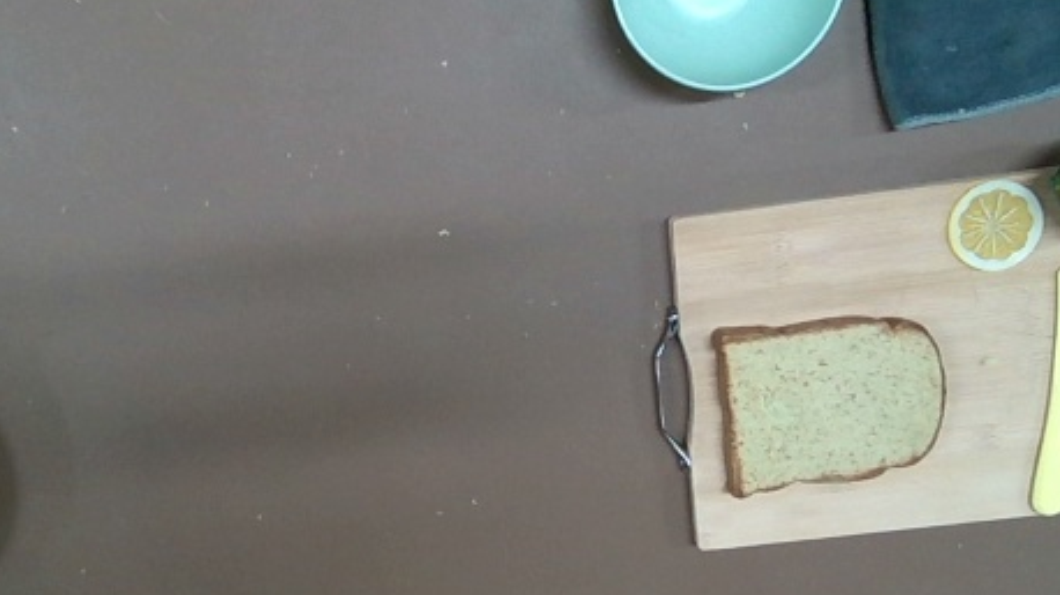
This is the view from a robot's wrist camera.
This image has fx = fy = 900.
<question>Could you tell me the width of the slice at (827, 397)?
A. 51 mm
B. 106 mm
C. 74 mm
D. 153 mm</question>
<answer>D.</answer>
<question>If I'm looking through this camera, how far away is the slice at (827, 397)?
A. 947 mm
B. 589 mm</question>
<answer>B.</answer>
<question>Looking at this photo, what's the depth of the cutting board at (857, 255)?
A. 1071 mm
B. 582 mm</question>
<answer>B.</answer>
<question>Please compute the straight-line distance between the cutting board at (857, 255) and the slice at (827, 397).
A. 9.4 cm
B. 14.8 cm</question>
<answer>A.</answer>
